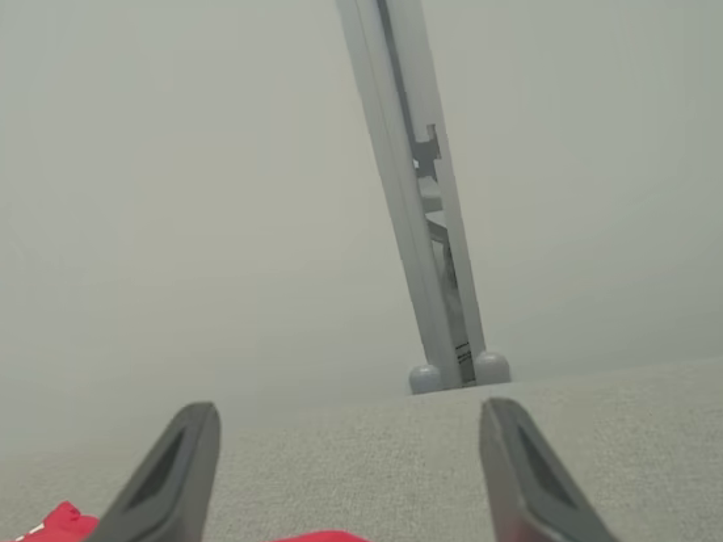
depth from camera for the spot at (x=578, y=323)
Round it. Maybe 70 centimeters.
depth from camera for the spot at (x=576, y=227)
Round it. Maybe 66 centimeters.
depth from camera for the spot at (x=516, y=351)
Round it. Maybe 72 centimeters.
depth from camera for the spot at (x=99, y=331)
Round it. Maybe 81 centimeters.
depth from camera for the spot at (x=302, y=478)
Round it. Maybe 36 centimeters.
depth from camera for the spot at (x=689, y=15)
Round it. Maybe 58 centimeters.
